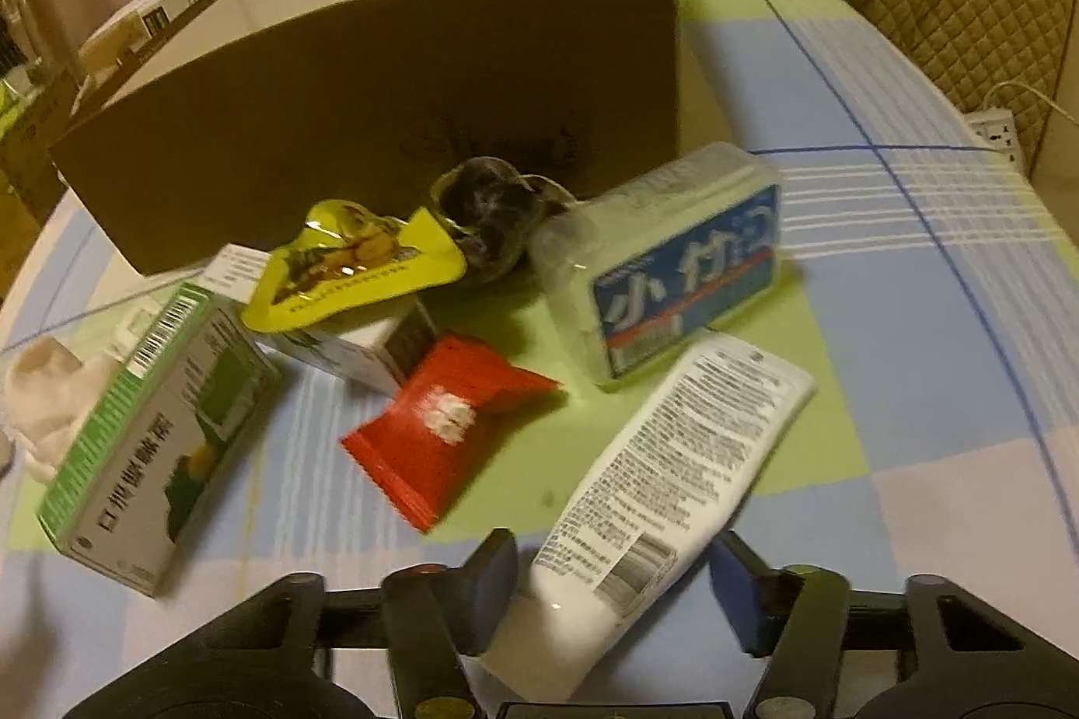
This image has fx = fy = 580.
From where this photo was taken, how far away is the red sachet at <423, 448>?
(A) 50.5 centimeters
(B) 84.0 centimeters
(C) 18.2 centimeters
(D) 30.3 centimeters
C

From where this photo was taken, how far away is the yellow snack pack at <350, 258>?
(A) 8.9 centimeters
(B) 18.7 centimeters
B

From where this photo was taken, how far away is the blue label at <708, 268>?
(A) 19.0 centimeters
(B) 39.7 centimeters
A

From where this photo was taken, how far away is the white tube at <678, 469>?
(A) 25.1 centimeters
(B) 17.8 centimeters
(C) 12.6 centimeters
B

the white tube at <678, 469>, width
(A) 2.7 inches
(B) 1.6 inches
B

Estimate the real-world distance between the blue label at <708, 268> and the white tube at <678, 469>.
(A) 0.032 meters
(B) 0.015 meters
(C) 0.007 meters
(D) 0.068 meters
D

